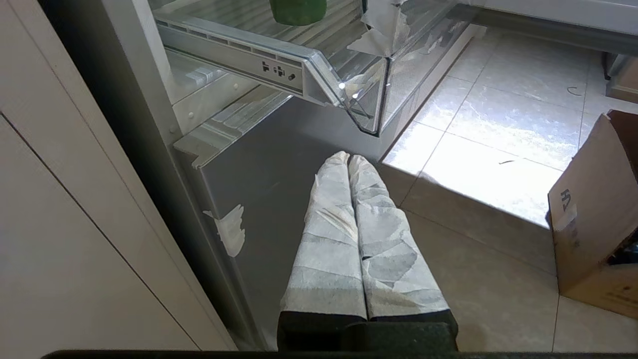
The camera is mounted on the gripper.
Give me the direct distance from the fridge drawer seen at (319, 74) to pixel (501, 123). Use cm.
155.8 centimetres.
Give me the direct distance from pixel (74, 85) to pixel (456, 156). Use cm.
140.8 centimetres.
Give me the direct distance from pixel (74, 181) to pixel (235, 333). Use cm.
70.6 centimetres.
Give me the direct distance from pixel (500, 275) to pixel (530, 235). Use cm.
22.6 centimetres.
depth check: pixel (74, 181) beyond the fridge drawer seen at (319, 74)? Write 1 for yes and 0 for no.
1
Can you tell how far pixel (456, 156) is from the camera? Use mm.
1447 millimetres.
